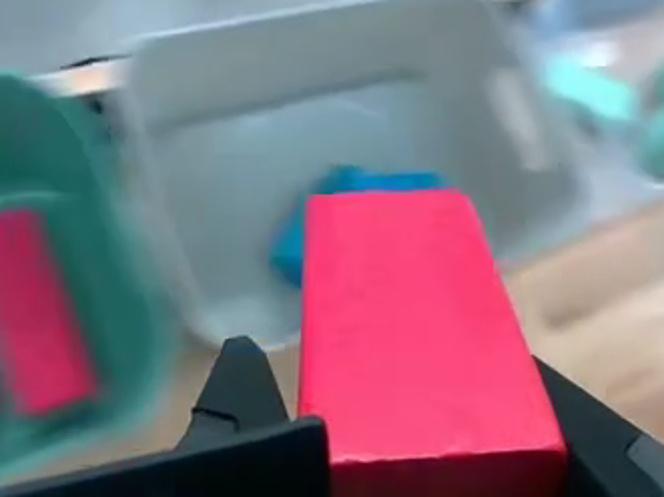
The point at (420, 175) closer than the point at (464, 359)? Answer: no
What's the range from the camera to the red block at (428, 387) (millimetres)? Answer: 74 millimetres
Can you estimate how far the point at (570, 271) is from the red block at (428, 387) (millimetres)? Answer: 336 millimetres
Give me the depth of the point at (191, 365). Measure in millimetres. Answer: 319 millimetres
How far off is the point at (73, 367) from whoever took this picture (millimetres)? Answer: 294 millimetres
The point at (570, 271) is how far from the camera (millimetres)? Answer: 382 millimetres
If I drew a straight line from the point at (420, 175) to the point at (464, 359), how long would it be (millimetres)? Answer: 285 millimetres
